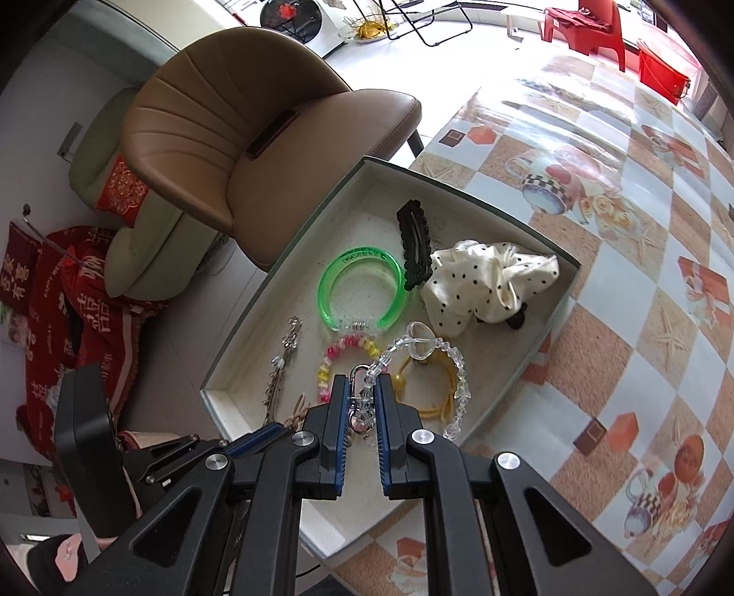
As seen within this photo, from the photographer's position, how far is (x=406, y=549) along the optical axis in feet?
0.572

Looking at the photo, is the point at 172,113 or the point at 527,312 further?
the point at 172,113

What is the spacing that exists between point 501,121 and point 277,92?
25.27 inches

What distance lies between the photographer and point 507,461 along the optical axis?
6.0 cm

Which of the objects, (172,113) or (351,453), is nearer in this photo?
(351,453)

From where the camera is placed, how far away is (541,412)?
0.166 metres

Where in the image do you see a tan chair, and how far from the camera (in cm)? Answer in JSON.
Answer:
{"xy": [257, 137], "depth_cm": 66.0}

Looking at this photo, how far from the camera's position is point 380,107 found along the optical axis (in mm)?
481

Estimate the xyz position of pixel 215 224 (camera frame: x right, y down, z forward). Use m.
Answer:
(-0.333, -0.204, 0.569)

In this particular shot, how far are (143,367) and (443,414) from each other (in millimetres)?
1984

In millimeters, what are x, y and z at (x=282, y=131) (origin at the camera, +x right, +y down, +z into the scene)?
(-197, -460, 590)

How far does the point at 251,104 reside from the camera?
1.951ft

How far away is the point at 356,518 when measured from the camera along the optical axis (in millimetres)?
197

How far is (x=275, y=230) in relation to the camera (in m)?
0.498

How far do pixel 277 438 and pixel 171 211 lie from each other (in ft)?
3.733

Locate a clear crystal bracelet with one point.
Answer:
[418,349]

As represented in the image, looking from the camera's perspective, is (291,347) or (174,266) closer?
(291,347)

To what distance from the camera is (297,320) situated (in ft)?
0.848

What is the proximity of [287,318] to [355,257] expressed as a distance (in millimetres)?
90
